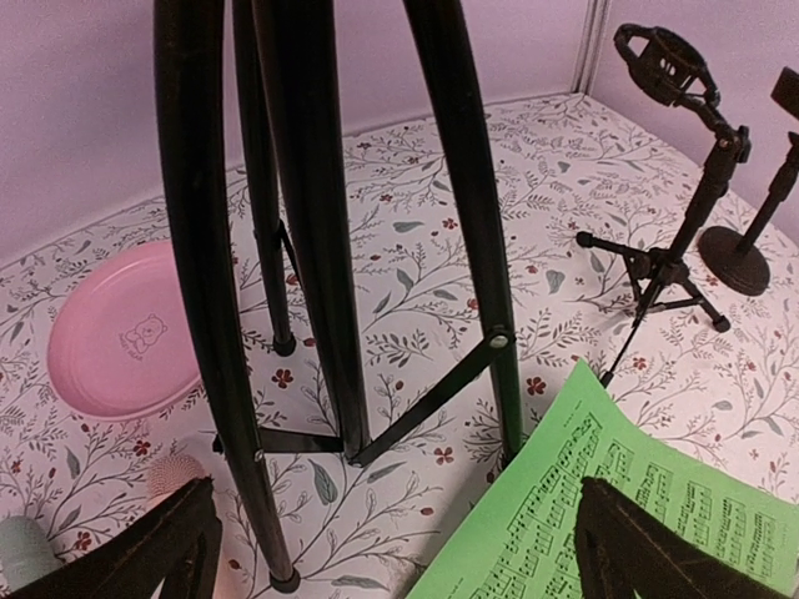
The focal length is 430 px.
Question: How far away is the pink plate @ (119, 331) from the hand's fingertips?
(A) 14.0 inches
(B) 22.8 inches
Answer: A

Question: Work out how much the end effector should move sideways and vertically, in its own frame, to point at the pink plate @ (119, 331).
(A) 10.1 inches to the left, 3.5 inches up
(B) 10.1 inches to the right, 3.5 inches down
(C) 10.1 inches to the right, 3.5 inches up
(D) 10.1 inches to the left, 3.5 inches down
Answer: D

